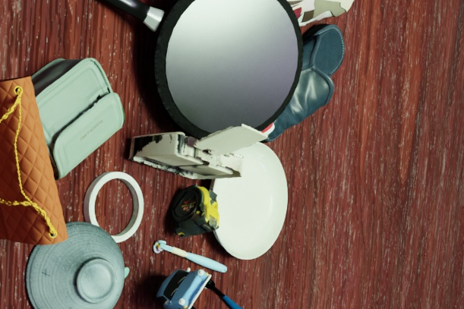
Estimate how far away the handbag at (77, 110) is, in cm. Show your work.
Opposite edges: (54, 59), (81, 162)
Physical span across the view ≈ 12.5 cm
Span in pixels = √((81 − 54)² + (162 − 59)²) = 106 px
Focal length ≈ 700 px
Depth = focal length × physical span / span in pixels = 700 × 12.5 / 106 = 82.5 cm
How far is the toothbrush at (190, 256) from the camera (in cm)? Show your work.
Opposite edges: (153, 244), (227, 267)
Physical span across the view ≈ 11.5 cm
Span in pixels = √((227 − 153)² + (267 − 244)²) = 77 px
Depth = focal length × physical span / span in pixels = 700 × 11.5 / 77 = 104.5 cm
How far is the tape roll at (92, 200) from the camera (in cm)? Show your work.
Opposite edges: (118, 171), (118, 243)
Physical span across the view ≈ 9.5 cm
Span in pixels = 243 − 171 = 72 px
Depth = focal length × physical span / span in pixels = 700 × 9.5 / 72 = 92.4 cm
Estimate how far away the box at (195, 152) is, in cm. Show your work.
Opposite edges: (129, 152), (264, 138)
Physical span across the view ≈ 17.9 cm
Span in pixels = √((264 − 129)² + (152 − 138)²) = 136 px
Depth = focal length × physical span / span in pixels = 700 × 17.9 / 136 = 92.1 cm
